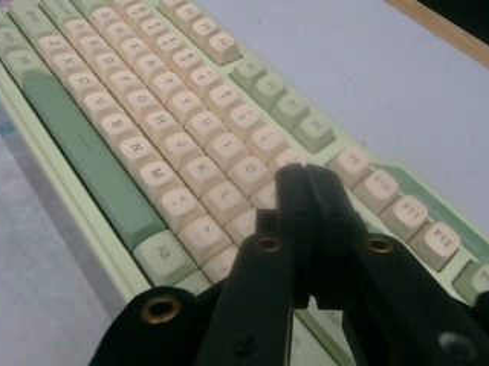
I'm about to grab the green space bar. How wide is it? About 17 mm.
Report the depth value at the keyboard. The depth is 174 mm.
The green space bar — depth? The green space bar sits about 142 mm away.
